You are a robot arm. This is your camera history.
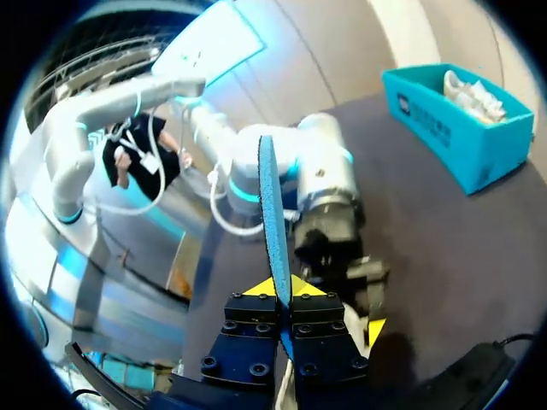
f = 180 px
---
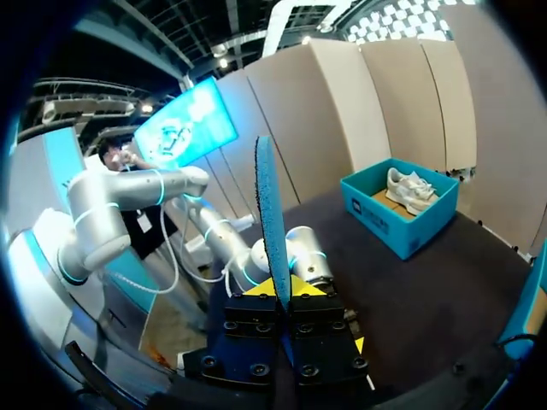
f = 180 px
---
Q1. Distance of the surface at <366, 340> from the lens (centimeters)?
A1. 29.7 centimeters.

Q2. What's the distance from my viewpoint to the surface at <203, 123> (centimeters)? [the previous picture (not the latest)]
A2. 35.9 centimeters.

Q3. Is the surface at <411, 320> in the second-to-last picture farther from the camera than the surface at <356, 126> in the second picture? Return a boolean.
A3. False

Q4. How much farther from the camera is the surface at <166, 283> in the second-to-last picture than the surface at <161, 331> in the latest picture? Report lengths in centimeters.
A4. 44.1 centimeters.

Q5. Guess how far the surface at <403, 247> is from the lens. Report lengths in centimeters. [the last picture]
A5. 41.0 centimeters.

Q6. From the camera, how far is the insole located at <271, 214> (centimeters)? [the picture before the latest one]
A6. 8.2 centimeters.

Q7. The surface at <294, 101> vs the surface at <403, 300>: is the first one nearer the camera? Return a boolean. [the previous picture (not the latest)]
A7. False

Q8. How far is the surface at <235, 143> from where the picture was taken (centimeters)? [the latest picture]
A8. 174.0 centimeters.

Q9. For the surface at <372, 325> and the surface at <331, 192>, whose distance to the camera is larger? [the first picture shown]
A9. The surface at <331, 192>.

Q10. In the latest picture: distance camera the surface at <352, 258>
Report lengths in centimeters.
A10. 52.5 centimeters.

